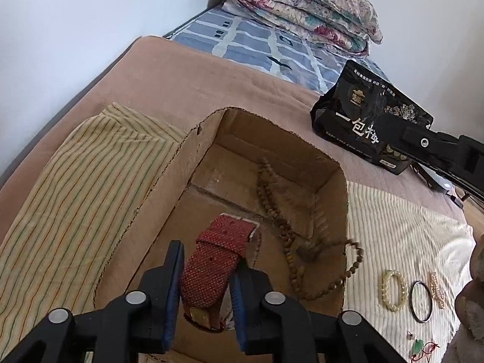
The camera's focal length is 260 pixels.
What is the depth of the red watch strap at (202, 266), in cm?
10.0
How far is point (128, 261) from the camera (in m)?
0.183
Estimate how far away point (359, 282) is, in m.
0.254
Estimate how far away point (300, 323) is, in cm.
6.1
